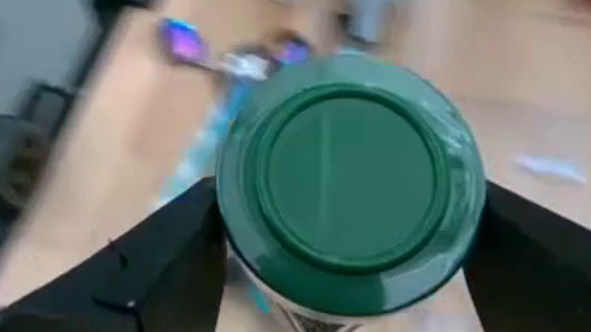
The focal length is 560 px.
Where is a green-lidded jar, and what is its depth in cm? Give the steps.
Position in the image: (354, 183)
Edges: (313, 60), (389, 312)
Size in pixels = √((389 − 313)² + (312 − 60)²) = 263 px
Real size ≈ 3.9 cm
Depth = focal length × real size / size in pixels = 560 × 3.9 / 263 = 8.3 cm
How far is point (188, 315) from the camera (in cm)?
7.6
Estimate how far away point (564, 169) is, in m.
0.38
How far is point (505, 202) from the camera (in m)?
0.09
